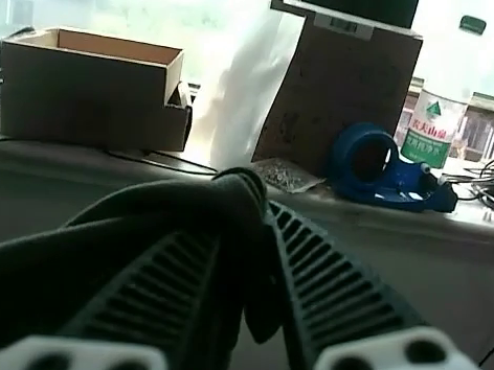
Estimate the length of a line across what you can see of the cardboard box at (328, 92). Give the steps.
True span ~ 20.4 cm
Endpoints: (309, 170), (348, 14)
Span in pixels = sqrt((348 - 309)**2 + (170 - 14)**2) = 161 px
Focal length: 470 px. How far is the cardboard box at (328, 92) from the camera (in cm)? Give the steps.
Depth = focal length * true span / span in pixels = 470 * 20.4 / 161 = 59.6 cm
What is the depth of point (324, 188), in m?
0.602
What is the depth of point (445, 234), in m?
0.635
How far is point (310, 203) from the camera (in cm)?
56.7
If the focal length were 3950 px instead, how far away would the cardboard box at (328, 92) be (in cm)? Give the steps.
Depth = focal length * true span / span in pixels = 3950 * 20.4 / 161 = 500.5 cm
